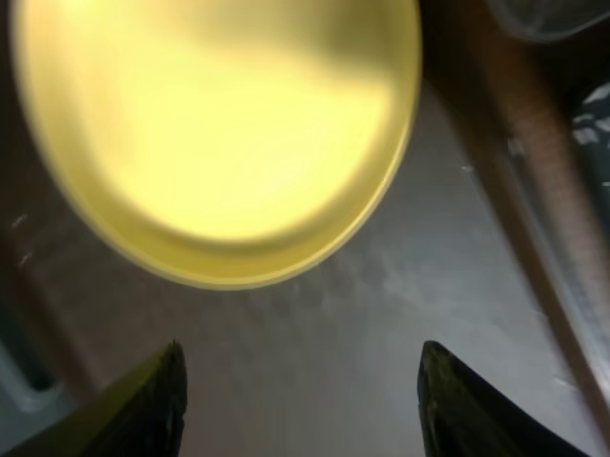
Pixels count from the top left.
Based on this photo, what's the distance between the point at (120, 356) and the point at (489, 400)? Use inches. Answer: Approximately 10.0 inches
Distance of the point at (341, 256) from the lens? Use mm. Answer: Approximately 193 millimeters
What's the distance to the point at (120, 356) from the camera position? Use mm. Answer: Approximately 266 millimeters
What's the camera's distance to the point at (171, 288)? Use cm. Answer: Approximately 23.5 centimeters
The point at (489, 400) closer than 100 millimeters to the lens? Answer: Yes
